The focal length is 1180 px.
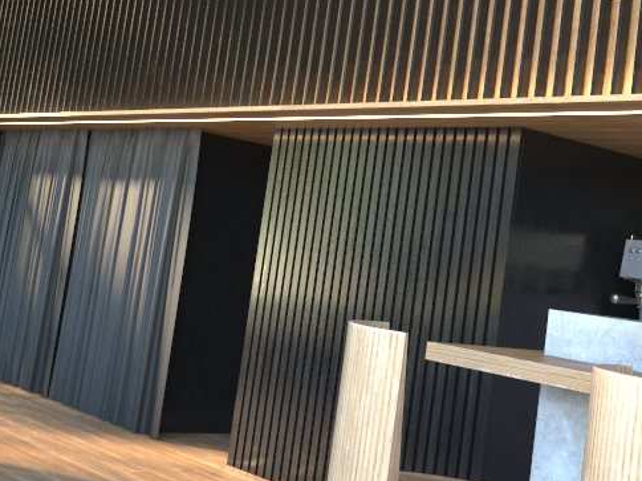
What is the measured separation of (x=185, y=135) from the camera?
26.0 ft

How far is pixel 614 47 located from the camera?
467 centimetres

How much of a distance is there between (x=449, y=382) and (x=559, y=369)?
2.46m

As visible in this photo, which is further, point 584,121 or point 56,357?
point 56,357

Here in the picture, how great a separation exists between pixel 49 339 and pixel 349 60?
413cm

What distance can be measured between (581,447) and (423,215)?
97.0 inches

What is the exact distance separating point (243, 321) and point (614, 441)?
618cm

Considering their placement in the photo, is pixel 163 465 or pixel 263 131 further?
pixel 263 131

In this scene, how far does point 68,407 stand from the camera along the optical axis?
8678 millimetres

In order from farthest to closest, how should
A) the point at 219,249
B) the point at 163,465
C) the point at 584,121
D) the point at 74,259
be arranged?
the point at 74,259 > the point at 219,249 > the point at 163,465 > the point at 584,121

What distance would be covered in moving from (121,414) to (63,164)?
220cm

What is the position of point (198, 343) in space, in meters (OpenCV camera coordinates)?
(-0.83, 0.69, 8.20)

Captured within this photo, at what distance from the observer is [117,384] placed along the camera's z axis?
8229 millimetres

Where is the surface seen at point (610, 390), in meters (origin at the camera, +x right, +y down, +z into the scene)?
(0.58, 0.30, 2.37)

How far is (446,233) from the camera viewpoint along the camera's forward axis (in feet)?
19.5

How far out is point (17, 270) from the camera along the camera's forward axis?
9.67m

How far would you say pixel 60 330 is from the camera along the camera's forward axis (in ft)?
29.6

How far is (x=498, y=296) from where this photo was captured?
5.64 m

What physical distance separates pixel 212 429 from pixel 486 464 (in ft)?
10.2

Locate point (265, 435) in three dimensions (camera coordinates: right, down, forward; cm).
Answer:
(-31, 111, 693)

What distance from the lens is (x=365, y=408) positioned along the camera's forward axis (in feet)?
9.54

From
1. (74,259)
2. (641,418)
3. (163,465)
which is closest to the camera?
(641,418)

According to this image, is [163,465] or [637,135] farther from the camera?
[163,465]
